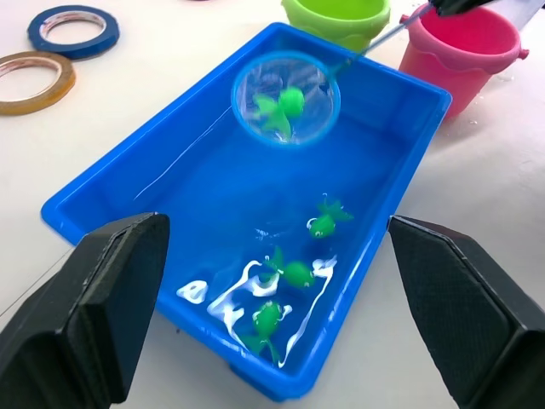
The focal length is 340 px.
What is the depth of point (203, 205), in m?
0.26
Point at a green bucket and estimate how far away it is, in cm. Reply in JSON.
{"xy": [349, 23], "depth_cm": 29.8}
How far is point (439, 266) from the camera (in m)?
0.07
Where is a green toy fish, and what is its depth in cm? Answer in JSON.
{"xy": [290, 104], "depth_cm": 23.9}
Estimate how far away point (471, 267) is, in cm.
6.5
